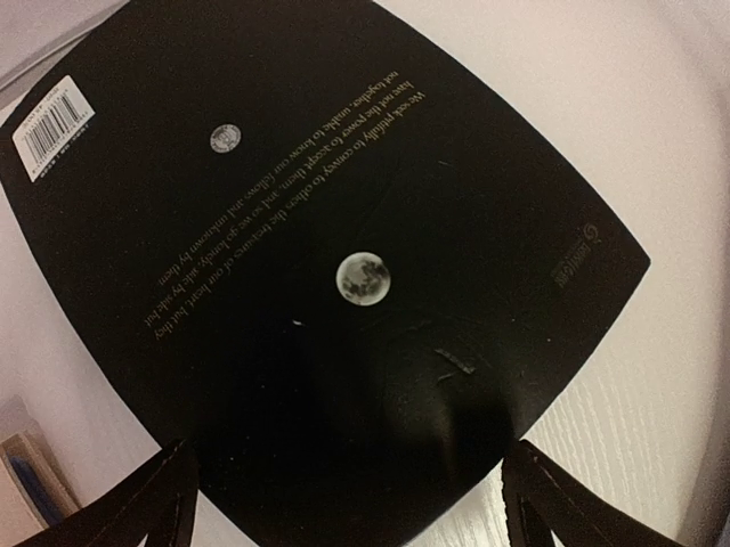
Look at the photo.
| the point at column 251, row 230 observed depth (mm) | 102 |
| Distance (the point at column 123, row 450, the point at column 262, row 242) (mm) | 90 |
| the point at column 123, row 450 depth (mm) | 108 |
| depth reading for the point at column 262, row 242 (mm) | 102 |
| distance from camera to the point at column 331, row 305 (mm) | 99 |
| distance the point at column 140, row 154 to the point at column 609, row 374 (mm) | 174 |
